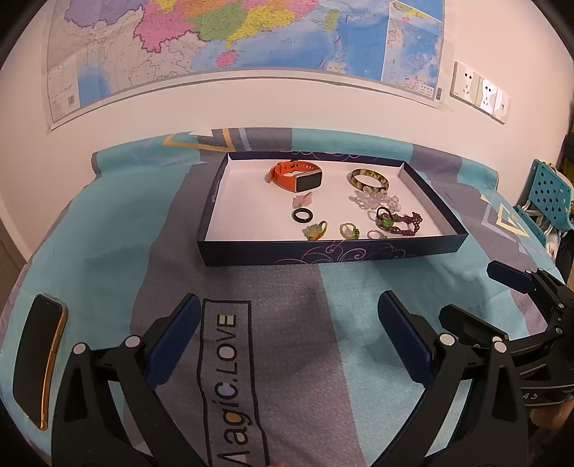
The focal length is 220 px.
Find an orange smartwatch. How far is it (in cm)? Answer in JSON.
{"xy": [296, 176], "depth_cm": 26.6}
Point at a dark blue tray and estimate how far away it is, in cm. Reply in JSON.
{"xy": [333, 253], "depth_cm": 19.3}
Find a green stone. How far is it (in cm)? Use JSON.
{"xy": [387, 222], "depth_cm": 24.1}
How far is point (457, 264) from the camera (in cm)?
20.6
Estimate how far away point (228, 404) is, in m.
0.107
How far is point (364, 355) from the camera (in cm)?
13.9
